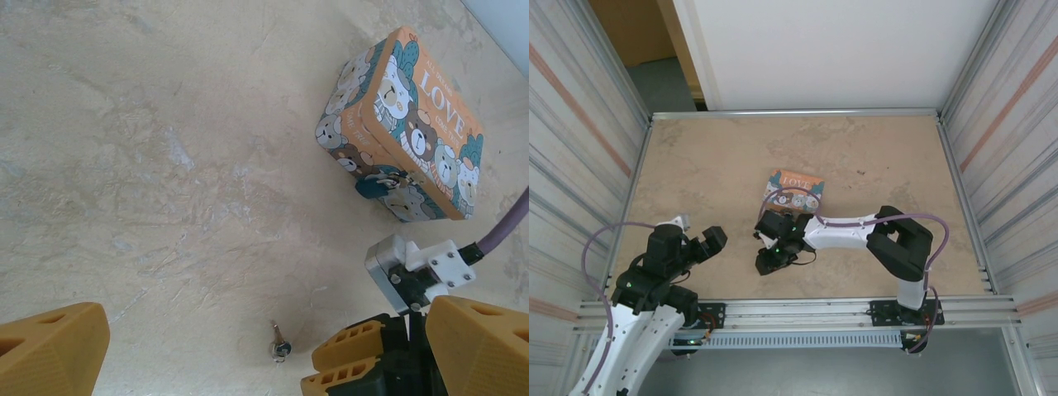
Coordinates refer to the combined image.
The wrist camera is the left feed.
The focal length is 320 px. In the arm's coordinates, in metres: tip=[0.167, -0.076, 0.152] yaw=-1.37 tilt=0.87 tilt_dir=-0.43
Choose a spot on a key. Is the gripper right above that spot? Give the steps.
Key: pixel (280, 345)
Spot straight below the gripper: (140, 287)
Gap right in the picture ≈ 0.114 m
Gap up in the picture ≈ -0.049 m
Picture right, in the arm's axes = (cos(yaw), sin(yaw)) = (cos(-1.37), sin(-1.37)) = (0.199, -0.980)
Picture up, in the arm's axes = (-sin(yaw), cos(yaw)) = (0.980, 0.199)
Move = gap right × picture right + gap up × picture up = 0.114 × (0.199, -0.980) + (-0.049) × (0.980, 0.199) = (-0.025, -0.121) m
Target = tip + move = (0.167, -0.076) + (-0.025, -0.121) = (0.142, -0.197) m
Distance to move = √((-0.025)² + (-0.121)²) = 0.124 m
Lined up (within 0.02 m)? 0.124 ≥ 0.02, so no
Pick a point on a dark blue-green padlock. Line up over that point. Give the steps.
Dark blue-green padlock: pixel (374, 185)
Spot straight below the gripper: (140, 287)
Gap right in the picture ≈ 0.221 m
Gap up in the picture ≈ 0.096 m
Picture right, in the arm's axes = (cos(yaw), sin(yaw)) = (cos(-1.37), sin(-1.37)) = (0.199, -0.980)
Picture up, in the arm's axes = (-sin(yaw), cos(yaw)) = (0.980, 0.199)
Move = gap right × picture right + gap up × picture up = 0.221 × (0.199, -0.980) + 0.096 × (0.980, 0.199) = (0.138, -0.197) m
Target = tip + move = (0.167, -0.076) + (0.138, -0.197) = (0.305, -0.273) m
Distance to move = √(0.138² + (-0.197)²) = 0.241 m
Lined up before the move (within 0.02 m)? 0.241 ≥ 0.02, so no
